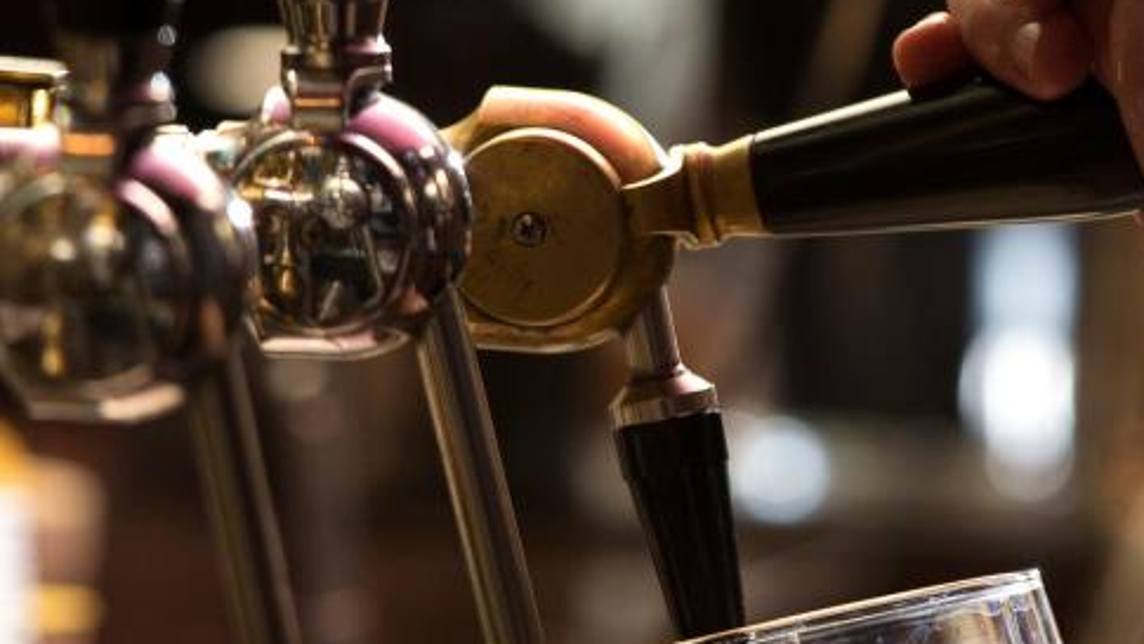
**The tap lever at (x=902, y=166) length in millimeters?**
Estimated 104 millimetres.

**Do you know how wide the tap lever at (x=902, y=166) is in millimeters?**
27 millimetres wide.

